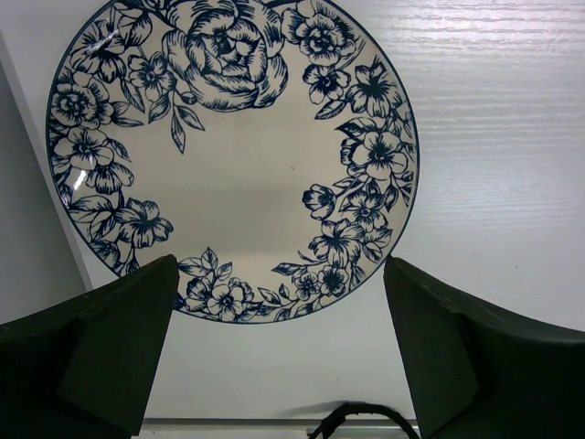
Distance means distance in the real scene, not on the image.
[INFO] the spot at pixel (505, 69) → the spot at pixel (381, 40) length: 7.4 centimeters
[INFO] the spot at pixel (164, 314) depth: 13.4 centimeters
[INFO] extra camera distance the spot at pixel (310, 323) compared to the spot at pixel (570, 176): 6.2 centimeters
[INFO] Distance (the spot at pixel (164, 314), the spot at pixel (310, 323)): 17.7 centimeters
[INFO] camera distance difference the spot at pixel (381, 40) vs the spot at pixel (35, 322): 11.6 centimeters
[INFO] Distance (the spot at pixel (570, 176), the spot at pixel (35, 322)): 28.6 centimeters
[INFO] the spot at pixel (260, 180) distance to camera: 22.9 centimeters
